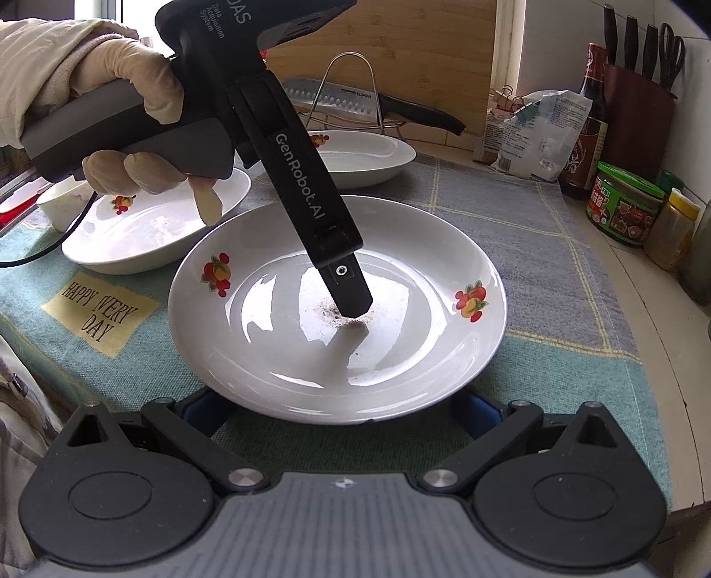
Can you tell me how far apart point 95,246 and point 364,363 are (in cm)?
25.5

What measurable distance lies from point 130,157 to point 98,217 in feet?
0.647

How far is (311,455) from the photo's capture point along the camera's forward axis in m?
0.129

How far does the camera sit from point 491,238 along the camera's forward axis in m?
0.265

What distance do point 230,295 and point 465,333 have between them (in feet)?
0.392

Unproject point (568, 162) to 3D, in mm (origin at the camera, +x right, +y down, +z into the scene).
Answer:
(318, -201, 358)

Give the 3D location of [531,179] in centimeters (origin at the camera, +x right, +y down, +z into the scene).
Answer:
(26.0, -17.3, 38.2)

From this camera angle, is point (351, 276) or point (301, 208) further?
point (351, 276)

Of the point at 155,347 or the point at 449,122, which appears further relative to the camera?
the point at 449,122

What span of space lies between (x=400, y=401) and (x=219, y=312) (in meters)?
0.096

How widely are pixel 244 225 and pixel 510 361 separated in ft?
0.560

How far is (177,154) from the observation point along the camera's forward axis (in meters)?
0.133

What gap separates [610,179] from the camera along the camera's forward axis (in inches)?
10.84

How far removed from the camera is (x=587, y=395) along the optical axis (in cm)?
14.7

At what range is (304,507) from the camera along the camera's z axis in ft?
0.162

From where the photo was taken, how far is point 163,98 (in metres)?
0.102

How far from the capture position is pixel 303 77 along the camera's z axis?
41.9 centimetres

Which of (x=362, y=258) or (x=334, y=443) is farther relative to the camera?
(x=362, y=258)

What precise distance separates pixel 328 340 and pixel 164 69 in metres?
0.146

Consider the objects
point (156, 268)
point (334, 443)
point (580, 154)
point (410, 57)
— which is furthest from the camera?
point (410, 57)

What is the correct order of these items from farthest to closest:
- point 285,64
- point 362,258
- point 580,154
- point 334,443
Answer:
point 285,64, point 580,154, point 362,258, point 334,443

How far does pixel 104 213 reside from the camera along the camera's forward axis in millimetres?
259

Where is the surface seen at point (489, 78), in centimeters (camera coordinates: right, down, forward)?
(20.5, -31.9, 35.3)
